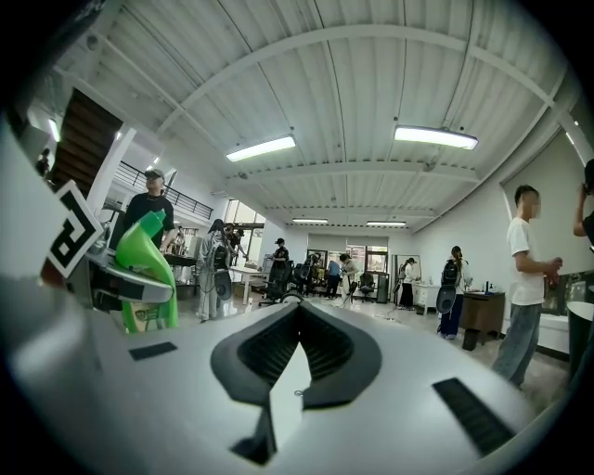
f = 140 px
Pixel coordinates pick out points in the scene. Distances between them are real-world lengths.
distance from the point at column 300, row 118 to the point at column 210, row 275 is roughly 264 centimetres
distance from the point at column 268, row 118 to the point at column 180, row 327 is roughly 311 centimetres
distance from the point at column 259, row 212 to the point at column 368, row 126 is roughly 406 centimetres
